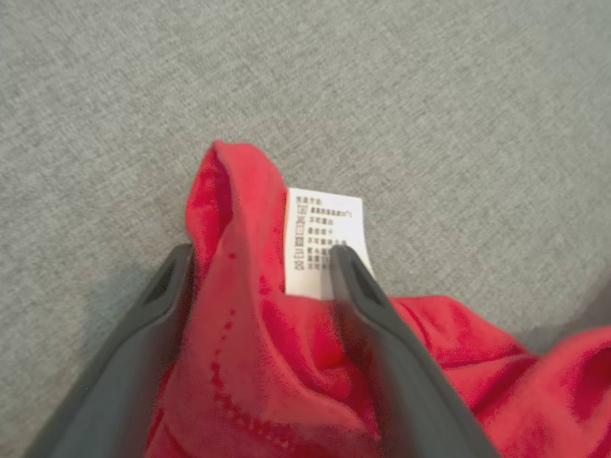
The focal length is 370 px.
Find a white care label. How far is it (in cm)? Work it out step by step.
Pixel: (325, 226)
Endpoints: (327, 193), (327, 298)
Size in the image = 298 - 193 = 105 px
Real size: about 3.1 cm
Distance from the camera = focal length * real size / size in the image = 370 * 3.1 / 105 = 10.9 cm
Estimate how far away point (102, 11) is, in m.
0.111
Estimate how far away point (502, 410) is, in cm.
10.0
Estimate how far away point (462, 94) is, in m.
0.135
